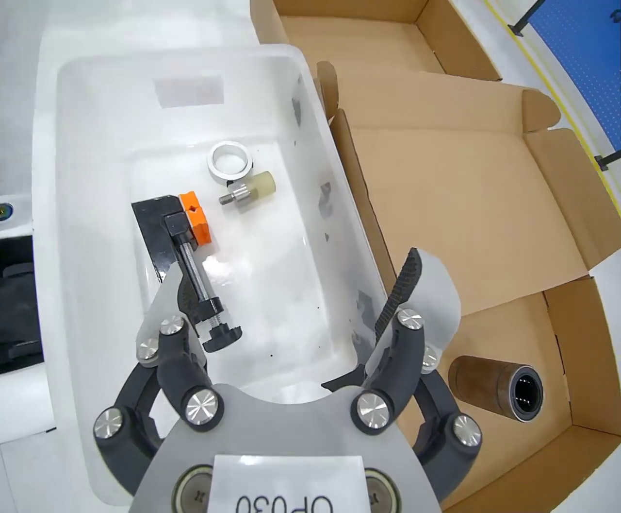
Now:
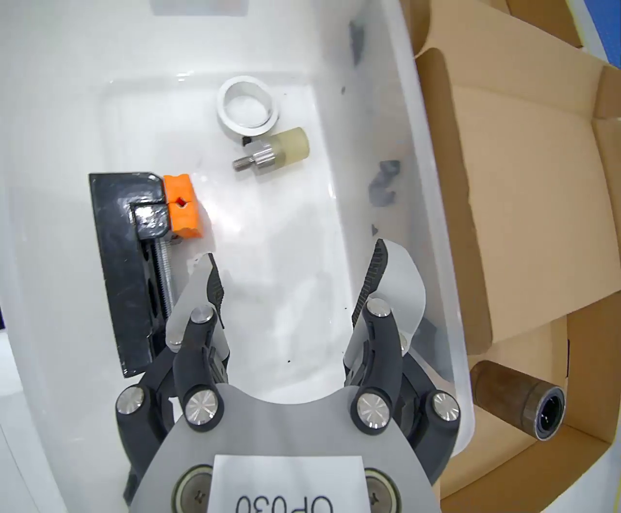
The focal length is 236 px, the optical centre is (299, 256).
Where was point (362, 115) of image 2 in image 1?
[307, 157]
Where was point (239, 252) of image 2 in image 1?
[226, 266]
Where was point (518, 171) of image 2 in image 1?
[444, 182]
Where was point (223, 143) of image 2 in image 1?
[214, 186]
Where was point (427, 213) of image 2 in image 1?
[349, 213]
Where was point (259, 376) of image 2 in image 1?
[246, 370]
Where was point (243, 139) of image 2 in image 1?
[227, 182]
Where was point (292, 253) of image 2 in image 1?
[269, 264]
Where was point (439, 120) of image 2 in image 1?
[352, 152]
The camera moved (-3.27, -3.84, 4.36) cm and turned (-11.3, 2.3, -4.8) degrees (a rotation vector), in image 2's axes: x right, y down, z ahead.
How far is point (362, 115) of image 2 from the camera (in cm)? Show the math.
Match in image 1: (307, 157)
Lens distortion: too large to triangulate
Estimated depth ≈ 14.9 cm
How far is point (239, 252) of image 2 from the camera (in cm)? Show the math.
Match in image 1: (226, 266)
Lens distortion: small
With the camera's turn undone = (226, 266) rotated by (11.3, -2.3, 4.8) degrees = (216, 212)
Disparity in y = 212 - 252 = -40 px
Pixels from centre = 212 - 256 = -44 px
Depth = (focal length × move down - pixels from centre × move ahead) / disparity = (236 × (-3.84) - (-44) × 4.36) / (-40) = (-906.24 - (-191.84)) / (-40) = -714.4 / (-40) = 17.9 cm
